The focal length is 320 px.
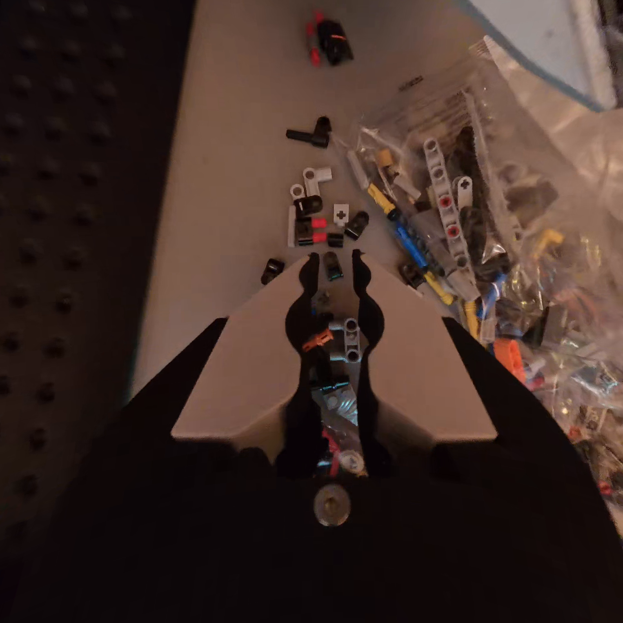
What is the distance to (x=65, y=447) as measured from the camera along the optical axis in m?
0.168

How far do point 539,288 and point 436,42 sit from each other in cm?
15.3

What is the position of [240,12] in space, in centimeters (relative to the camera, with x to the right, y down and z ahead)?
(-4.1, -18.0, 17.9)

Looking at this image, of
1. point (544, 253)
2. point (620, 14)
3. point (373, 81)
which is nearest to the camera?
point (620, 14)

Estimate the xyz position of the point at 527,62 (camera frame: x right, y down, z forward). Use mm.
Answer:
(45, -52, 58)

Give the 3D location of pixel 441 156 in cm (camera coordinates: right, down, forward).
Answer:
(6.9, -8.2, 15.5)

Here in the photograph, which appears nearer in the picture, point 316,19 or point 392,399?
point 392,399

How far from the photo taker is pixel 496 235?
0.150 metres

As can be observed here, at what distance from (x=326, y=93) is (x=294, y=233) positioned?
0.085 meters

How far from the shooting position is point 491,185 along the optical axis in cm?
15.4

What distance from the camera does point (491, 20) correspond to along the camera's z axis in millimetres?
56

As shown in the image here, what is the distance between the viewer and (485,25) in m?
0.059

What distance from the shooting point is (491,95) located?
0.158 meters

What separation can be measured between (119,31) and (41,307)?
0.150 m

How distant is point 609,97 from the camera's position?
5.4 cm

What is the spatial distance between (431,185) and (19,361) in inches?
8.87

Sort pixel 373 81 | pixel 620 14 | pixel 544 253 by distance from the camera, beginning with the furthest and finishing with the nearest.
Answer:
pixel 373 81 → pixel 544 253 → pixel 620 14

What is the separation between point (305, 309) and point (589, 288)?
0.478 ft

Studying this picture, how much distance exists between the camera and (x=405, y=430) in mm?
67

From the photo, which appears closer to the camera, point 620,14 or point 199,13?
point 620,14

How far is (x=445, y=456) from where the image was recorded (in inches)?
2.44

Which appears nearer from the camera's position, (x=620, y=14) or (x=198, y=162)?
(x=620, y=14)
